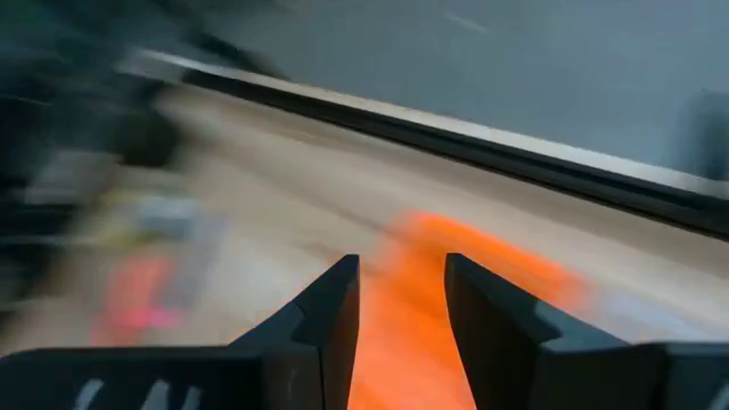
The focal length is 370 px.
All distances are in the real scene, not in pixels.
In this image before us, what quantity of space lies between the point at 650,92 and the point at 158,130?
0.542 metres

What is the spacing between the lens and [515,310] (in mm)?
70

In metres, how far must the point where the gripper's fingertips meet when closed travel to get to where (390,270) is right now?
0.235

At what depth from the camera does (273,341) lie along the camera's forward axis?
0.058 meters

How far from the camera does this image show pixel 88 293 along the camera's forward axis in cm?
52.7

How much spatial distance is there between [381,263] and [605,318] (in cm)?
18.1

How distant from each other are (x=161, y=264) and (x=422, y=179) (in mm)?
366

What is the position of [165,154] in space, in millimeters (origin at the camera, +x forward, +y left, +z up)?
(485, 273, 66)

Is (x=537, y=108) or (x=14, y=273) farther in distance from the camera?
(x=14, y=273)

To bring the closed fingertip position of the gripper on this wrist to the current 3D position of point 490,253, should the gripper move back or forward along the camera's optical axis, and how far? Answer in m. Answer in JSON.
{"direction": "forward", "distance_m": 0.198}

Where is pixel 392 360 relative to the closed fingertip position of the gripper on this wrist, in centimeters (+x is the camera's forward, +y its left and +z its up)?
(19.4, -0.7, -11.1)

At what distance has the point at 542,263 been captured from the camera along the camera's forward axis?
28.4 cm

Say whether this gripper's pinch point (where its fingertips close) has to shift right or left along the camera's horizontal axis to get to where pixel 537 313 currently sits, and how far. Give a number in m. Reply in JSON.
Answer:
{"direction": "right", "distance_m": 0.020}

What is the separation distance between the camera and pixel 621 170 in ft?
0.947

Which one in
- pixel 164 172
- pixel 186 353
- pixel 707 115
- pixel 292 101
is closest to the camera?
pixel 186 353

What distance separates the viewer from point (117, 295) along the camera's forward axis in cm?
49.6

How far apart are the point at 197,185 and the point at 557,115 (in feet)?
1.530

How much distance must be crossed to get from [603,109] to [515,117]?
0.073 m

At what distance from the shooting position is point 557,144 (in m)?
0.322

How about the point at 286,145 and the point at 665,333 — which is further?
the point at 286,145

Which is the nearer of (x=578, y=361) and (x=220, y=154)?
(x=578, y=361)

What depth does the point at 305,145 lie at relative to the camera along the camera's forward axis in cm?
46.7

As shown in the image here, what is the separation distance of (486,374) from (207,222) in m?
0.470

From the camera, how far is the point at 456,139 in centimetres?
37.0

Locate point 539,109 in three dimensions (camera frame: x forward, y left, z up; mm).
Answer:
(346, -159, 89)

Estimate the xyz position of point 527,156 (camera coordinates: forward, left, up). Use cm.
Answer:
(32.5, -13.9, 4.2)

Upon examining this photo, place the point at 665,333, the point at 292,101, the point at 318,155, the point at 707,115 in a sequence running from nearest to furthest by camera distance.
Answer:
the point at 665,333 → the point at 707,115 → the point at 318,155 → the point at 292,101
